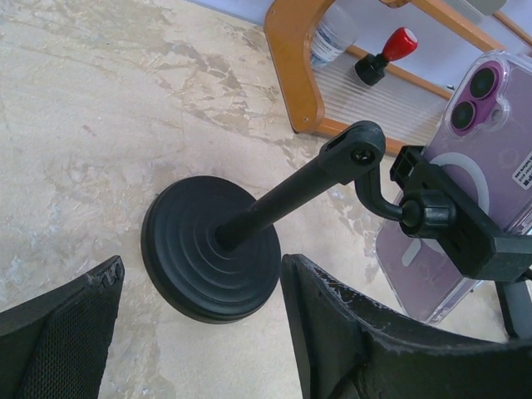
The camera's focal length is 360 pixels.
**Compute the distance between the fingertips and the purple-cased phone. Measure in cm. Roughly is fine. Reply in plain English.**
Distance is 15 cm.

